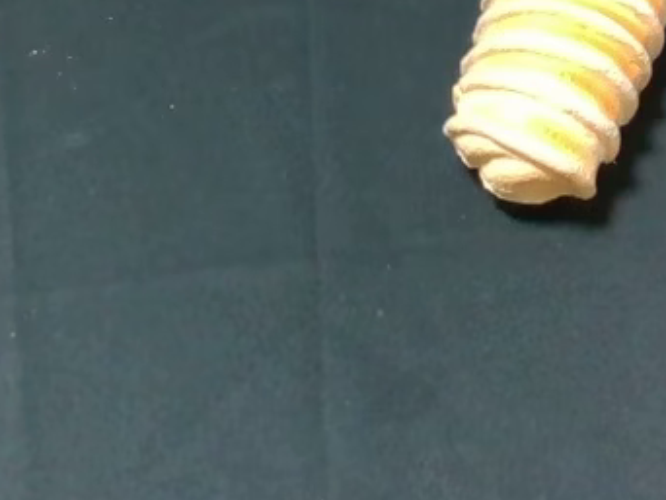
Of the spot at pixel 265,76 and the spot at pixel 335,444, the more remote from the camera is the spot at pixel 265,76.
